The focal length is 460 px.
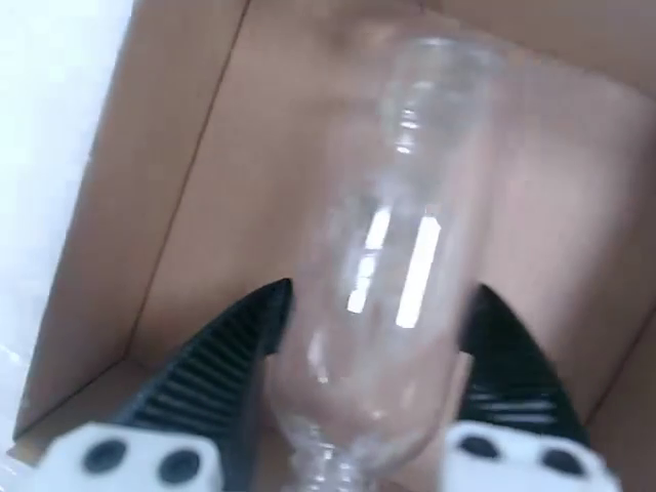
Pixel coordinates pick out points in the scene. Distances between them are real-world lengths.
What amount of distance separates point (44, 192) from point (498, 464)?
17.4 centimetres

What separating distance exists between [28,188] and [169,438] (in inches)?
5.51

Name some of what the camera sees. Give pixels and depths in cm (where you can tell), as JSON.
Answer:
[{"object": "box floor", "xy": [241, 205], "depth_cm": 17.3}, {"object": "clear bottle", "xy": [410, 247]}]

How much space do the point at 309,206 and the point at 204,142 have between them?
46mm

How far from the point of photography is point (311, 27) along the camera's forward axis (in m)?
0.166

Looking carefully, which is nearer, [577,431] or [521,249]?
[577,431]

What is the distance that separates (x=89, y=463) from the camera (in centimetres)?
7.2

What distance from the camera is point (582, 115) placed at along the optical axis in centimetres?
15.9

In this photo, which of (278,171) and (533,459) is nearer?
(533,459)

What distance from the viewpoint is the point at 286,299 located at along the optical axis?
0.130 metres

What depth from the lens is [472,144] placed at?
16.4 centimetres

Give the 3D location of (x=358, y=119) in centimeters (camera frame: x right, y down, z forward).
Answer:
(0.7, -4.6, 16.7)

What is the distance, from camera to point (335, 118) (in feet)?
0.550

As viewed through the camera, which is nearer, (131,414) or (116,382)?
(131,414)

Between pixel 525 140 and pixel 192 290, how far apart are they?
0.133 meters

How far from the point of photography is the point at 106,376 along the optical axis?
0.555ft

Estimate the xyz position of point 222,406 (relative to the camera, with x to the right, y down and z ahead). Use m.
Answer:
(-0.022, 0.031, 0.090)

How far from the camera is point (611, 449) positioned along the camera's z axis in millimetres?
159
